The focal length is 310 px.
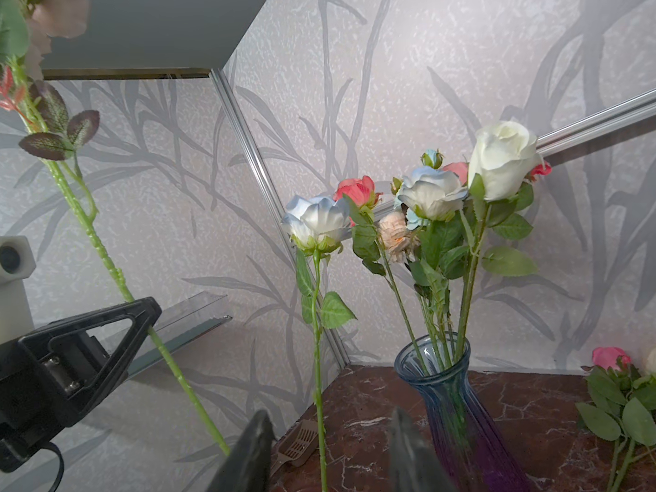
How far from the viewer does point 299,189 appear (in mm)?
923

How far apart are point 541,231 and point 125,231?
2.840 ft

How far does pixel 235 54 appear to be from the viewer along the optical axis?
89.6cm

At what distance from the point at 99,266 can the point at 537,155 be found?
0.794 metres

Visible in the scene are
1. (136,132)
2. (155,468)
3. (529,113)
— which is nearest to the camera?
(529,113)

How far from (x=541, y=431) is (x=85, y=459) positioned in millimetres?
818

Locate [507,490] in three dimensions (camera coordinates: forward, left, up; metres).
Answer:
(0.396, -0.226, -0.288)

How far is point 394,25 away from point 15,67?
1.955 feet

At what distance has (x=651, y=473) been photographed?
0.389 metres

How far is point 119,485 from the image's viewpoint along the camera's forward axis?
62.2 cm

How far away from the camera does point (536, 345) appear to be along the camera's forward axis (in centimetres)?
63.9

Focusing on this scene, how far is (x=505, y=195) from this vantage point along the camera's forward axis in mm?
252

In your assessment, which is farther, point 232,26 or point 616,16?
point 232,26

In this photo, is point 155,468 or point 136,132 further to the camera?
point 136,132

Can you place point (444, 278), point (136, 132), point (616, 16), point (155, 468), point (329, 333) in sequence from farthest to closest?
point (329, 333) > point (136, 132) > point (155, 468) > point (616, 16) > point (444, 278)

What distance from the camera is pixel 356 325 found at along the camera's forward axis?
962 mm

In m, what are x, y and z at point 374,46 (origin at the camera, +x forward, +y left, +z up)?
(0.643, -0.096, 0.384)

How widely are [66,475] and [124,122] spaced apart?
70.7cm

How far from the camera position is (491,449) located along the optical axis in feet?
1.310

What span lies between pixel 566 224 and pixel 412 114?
0.337 meters

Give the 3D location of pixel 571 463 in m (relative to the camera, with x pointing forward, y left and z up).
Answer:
(0.440, -0.340, -0.284)

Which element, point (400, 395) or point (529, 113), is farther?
point (400, 395)

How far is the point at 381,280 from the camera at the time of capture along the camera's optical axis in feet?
2.772
